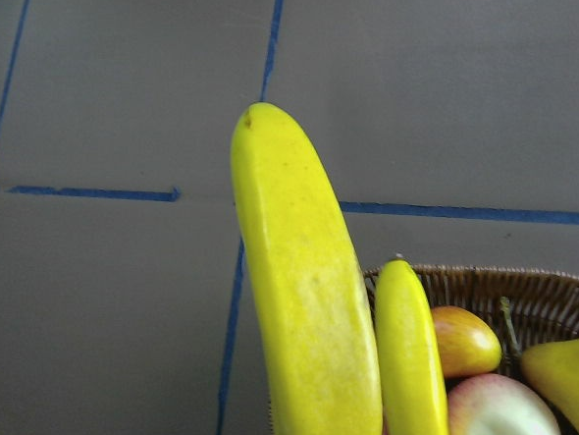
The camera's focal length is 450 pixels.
**Question:** Using depth, how far is the surface at (398, 380) from the surface at (474, 158)?
A. 12.7 centimetres B. 21.6 centimetres
**Answer:** B

**Question:** Along the viewing direction, how far away is the surface at (264, 287)?
A. 29.6 centimetres B. 13.6 centimetres
**Answer:** B

**Question:** what depth is the surface at (212, 19) at
A. 116.4 centimetres B. 53.7 centimetres
**Answer:** B

**Question:** distance camera the surface at (474, 158)
A. 26.1 centimetres B. 40.6 centimetres
**Answer:** B

**Question:** Let me check the distance from the surface at (212, 19) to the surface at (44, 281).
A. 18.4 centimetres B. 37.2 centimetres C. 26.2 centimetres
**Answer:** B

**Question:** Who's farther from the camera here, the surface at (398, 380) or the surface at (83, 309)?
A. the surface at (398, 380) B. the surface at (83, 309)
**Answer:** B

**Question:** Depth estimate for the surface at (447, 29), please.
A. 62.6 centimetres B. 30.7 centimetres C. 43.8 centimetres
**Answer:** C

